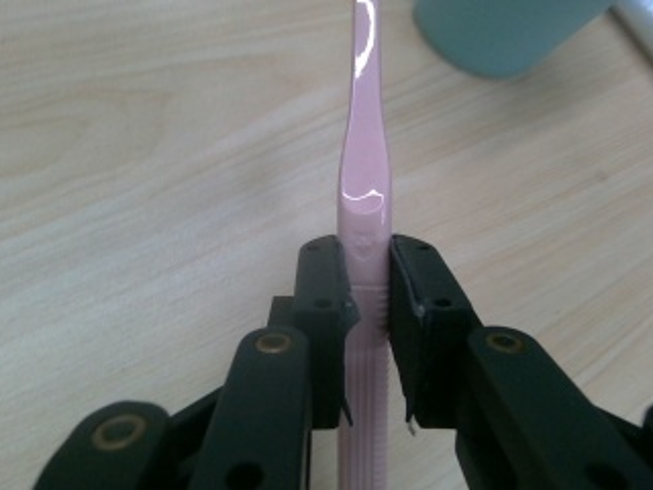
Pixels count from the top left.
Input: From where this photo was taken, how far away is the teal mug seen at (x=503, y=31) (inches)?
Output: 7.0 inches
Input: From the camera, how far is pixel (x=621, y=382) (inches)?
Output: 7.0 inches
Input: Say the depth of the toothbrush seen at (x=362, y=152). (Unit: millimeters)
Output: 98 millimeters
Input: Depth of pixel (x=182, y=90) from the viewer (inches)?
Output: 6.5 inches
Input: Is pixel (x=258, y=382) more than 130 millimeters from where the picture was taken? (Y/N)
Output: N
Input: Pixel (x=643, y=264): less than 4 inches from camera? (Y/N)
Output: N
